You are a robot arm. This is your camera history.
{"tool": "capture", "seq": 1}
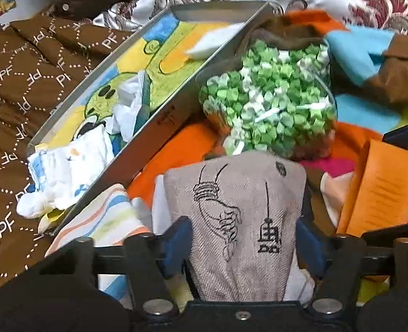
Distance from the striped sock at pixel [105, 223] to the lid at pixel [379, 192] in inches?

7 inches

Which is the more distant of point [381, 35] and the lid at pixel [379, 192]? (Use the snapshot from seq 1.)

Point [381, 35]

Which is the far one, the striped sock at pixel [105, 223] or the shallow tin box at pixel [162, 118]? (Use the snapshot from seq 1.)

The shallow tin box

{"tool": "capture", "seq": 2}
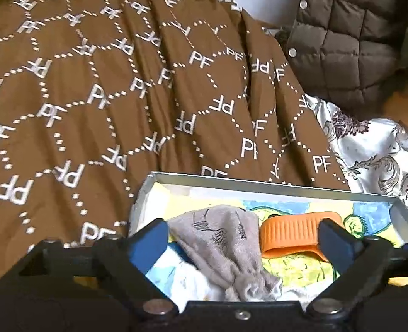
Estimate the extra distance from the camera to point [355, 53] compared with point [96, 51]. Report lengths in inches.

8 inches

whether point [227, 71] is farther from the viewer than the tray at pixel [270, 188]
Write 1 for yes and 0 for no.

1

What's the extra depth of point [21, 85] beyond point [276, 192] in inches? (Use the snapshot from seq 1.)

11 inches

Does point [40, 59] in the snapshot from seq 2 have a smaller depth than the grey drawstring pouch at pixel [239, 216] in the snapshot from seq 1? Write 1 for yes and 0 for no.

0

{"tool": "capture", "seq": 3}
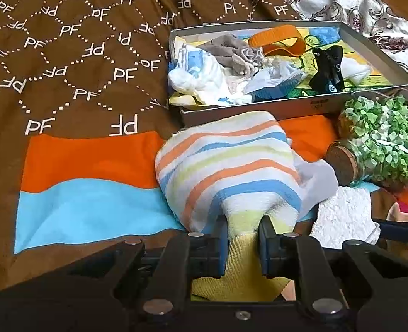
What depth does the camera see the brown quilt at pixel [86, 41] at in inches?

15 inches

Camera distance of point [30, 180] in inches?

9 inches

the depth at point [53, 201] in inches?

9 inches

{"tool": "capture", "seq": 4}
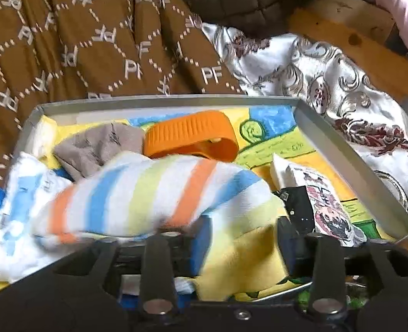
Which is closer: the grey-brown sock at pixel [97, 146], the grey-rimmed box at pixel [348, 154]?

The grey-brown sock

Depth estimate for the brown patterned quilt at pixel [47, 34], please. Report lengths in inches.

13 inches

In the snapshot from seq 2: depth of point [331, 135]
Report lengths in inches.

21 inches

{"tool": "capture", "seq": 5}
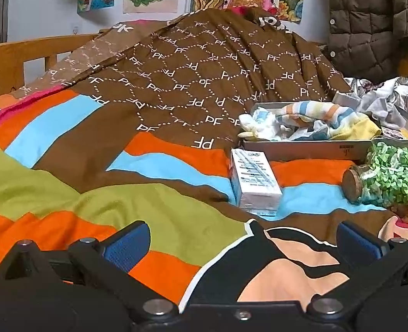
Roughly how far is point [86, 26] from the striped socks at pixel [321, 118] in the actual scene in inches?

49 inches

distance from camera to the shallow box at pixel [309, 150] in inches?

17 inches

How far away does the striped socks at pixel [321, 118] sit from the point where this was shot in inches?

18 inches

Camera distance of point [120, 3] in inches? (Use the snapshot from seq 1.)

27 inches

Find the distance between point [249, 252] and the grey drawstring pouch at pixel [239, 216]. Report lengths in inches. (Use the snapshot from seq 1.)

1 inch

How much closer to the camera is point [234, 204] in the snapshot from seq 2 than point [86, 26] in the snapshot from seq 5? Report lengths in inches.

35 inches

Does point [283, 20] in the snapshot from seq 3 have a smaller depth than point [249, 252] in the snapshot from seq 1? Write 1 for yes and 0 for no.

0

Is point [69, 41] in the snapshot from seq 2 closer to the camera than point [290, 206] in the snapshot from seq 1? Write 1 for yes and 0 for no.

0

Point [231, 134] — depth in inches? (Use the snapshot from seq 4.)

12 inches

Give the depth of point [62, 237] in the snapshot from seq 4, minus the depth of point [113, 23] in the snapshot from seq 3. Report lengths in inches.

-12 inches

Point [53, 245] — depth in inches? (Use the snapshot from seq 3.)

8 inches

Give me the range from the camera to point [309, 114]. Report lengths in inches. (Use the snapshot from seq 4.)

15 inches

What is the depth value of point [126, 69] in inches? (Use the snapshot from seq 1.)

18 inches

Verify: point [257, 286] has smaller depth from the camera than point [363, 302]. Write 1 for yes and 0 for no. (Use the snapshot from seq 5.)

0

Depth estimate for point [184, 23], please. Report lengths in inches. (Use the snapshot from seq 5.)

36 inches

